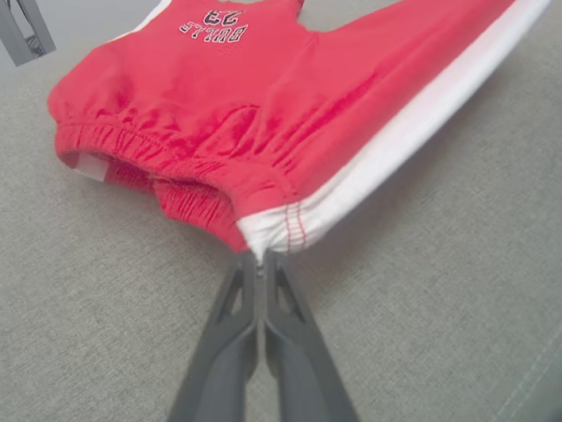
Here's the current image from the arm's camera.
- the surface at <392, 292> range from camera: 20.7 cm
- foreground pick, the surface at <525, 147> vs the surface at <9, 284>: The surface at <9, 284>
- the surface at <242, 55> z distance from camera: 31.7 cm
- the surface at <81, 327> camera depth: 18.3 cm
- measured distance the surface at <102, 126> to the surface at <128, 212>: 5.3 cm
- the surface at <128, 212> depth value: 22.8 cm
- the surface at <102, 126> z distance from camera: 19.9 cm
